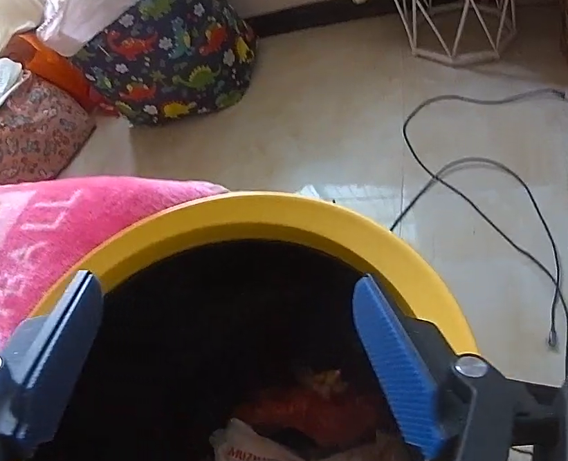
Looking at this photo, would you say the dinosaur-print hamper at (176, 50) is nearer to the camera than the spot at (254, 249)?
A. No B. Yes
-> A
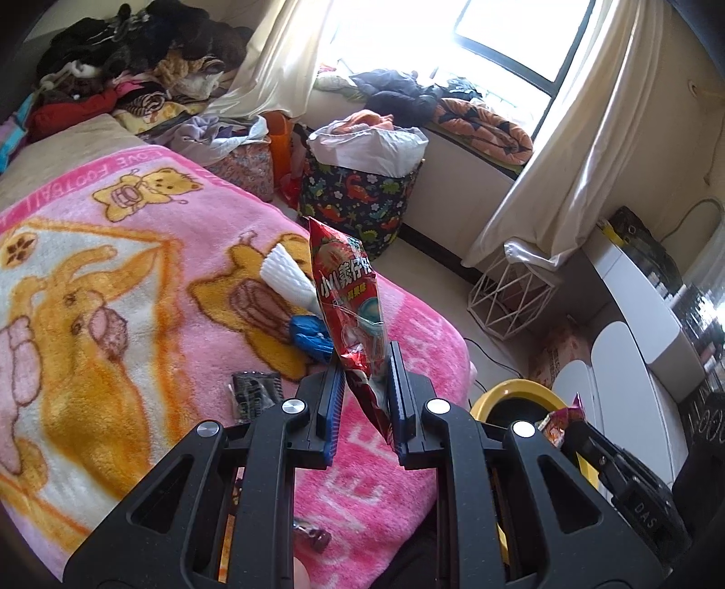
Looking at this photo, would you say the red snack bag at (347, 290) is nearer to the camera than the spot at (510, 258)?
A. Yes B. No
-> A
